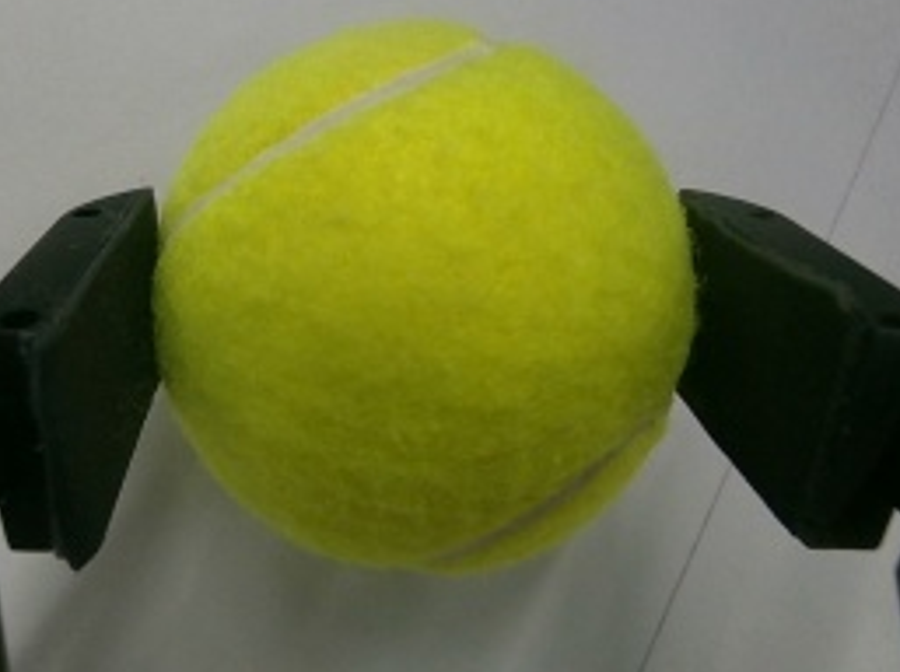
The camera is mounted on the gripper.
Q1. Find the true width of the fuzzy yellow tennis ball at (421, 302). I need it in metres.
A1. 0.063m.

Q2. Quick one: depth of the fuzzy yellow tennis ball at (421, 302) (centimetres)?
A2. 7.4cm.

